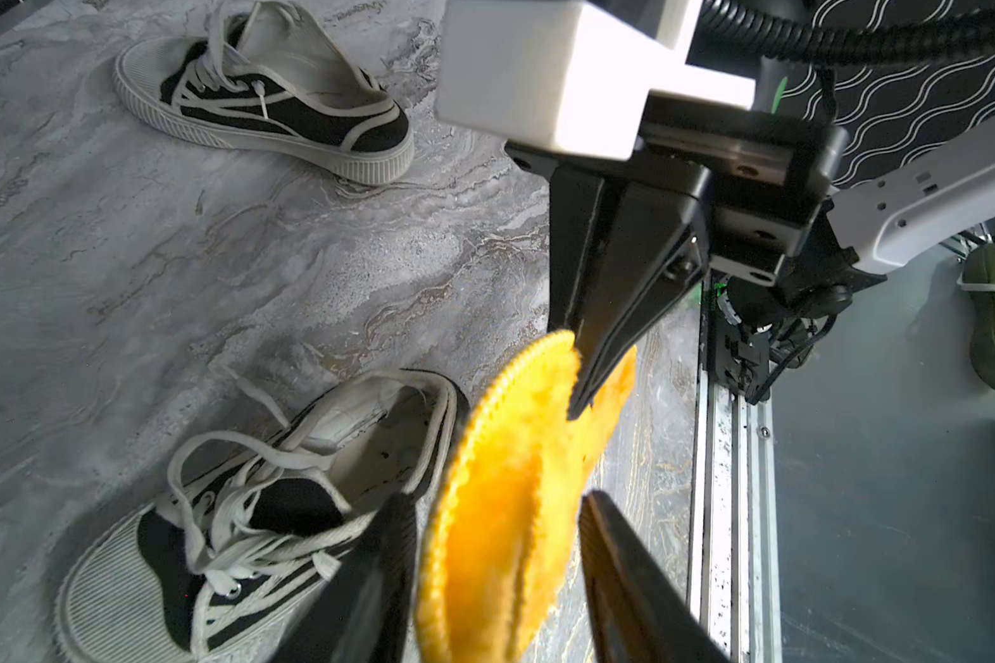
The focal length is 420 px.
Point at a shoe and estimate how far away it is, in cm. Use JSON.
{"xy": [256, 86], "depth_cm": 31.1}
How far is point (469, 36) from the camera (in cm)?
8.7
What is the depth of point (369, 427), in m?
0.30
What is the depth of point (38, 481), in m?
0.26
